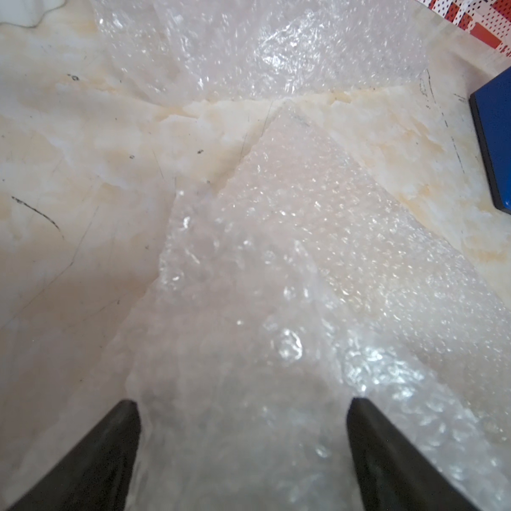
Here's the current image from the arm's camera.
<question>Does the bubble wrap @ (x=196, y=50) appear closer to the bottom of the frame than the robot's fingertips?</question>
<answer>no</answer>
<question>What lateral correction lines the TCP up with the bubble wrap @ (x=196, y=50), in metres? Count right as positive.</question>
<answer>-0.021</answer>
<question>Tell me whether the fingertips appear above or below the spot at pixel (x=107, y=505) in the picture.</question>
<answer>above</answer>
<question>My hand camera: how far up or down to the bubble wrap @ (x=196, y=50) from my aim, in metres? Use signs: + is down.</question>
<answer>-0.107</answer>
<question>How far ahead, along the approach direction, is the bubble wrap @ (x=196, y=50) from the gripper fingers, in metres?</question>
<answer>0.098</answer>
